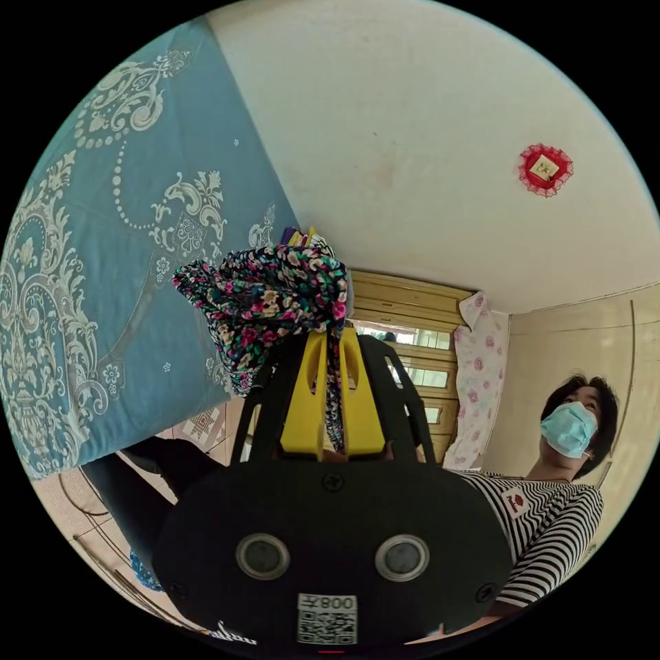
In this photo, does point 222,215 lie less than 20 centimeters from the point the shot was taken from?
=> no
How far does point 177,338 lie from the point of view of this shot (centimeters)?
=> 41.9 centimeters
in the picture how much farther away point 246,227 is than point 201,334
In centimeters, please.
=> 12.4 centimeters
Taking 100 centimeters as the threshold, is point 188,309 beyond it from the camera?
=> no
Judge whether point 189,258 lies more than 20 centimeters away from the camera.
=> yes
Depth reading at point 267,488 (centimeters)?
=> 4.3 centimeters
